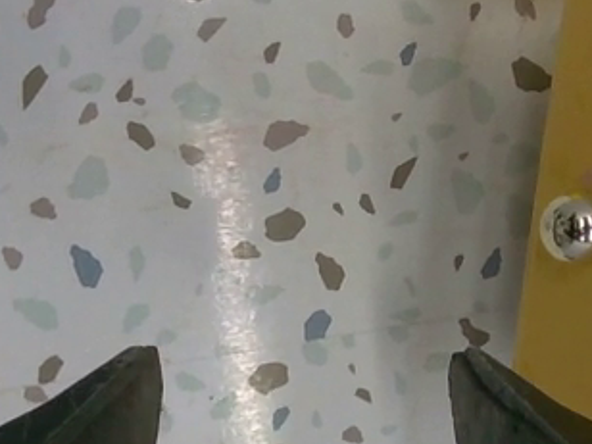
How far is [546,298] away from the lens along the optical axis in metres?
0.245

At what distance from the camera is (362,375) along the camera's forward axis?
1.181 ft

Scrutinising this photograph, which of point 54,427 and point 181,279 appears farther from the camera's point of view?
point 181,279

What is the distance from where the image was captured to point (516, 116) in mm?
364

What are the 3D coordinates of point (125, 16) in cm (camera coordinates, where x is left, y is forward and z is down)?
(7.1, 32.1, -8.5)

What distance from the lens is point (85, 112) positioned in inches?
12.66

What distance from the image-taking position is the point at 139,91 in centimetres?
32.5

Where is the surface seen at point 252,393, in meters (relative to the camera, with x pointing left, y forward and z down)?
(0.020, 0.349, 0.080)

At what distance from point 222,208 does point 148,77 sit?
0.064m

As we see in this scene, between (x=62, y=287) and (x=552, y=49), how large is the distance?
252 mm

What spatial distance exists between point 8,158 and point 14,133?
11 millimetres

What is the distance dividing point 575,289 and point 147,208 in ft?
0.599

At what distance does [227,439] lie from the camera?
348 millimetres

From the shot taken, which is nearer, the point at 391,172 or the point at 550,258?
the point at 550,258

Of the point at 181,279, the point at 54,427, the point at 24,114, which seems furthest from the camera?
the point at 181,279

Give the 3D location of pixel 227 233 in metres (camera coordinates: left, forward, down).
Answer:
(0.030, 0.339, 0.005)

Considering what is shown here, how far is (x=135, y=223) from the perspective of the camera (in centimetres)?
33.0

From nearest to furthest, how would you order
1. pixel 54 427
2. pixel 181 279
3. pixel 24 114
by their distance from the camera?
pixel 54 427 → pixel 24 114 → pixel 181 279

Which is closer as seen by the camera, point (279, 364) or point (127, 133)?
point (127, 133)

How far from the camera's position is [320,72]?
341 millimetres

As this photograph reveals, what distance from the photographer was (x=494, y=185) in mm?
365

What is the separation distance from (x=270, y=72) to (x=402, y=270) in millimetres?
110

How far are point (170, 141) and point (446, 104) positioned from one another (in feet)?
0.422
